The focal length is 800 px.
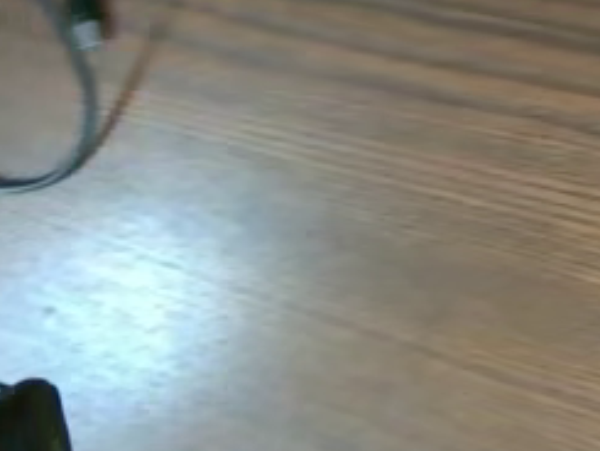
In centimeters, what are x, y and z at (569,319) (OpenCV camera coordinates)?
(6.7, 2.4, 19.3)

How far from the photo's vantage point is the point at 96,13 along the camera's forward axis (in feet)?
0.858

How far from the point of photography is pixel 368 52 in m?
0.209

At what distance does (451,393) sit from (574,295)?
0.047 meters

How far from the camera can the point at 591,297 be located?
7.42 inches

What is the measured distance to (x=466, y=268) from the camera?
8.14 inches

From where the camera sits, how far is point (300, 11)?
218mm

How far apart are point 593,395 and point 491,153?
66 mm

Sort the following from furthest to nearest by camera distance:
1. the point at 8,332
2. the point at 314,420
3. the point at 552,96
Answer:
the point at 8,332 > the point at 314,420 > the point at 552,96

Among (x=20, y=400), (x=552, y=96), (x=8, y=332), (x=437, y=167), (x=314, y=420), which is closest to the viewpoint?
(x=20, y=400)

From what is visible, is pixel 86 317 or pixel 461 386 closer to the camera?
pixel 461 386

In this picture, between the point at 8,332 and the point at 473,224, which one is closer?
the point at 473,224

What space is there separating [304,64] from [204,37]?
3.6 centimetres

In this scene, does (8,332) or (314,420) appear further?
(8,332)

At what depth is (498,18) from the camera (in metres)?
0.186

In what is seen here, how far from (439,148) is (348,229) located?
0.122 ft

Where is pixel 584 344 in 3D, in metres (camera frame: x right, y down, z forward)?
(0.070, 0.030, 0.192)

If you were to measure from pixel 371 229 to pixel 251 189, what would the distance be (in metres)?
0.041

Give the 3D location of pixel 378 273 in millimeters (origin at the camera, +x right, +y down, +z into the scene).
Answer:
(22, 13, 223)

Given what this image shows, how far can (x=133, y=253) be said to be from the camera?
27.6 cm

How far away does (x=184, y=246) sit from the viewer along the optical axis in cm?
26.2

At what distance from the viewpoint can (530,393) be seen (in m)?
0.204

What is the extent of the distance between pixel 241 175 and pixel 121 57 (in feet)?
0.186
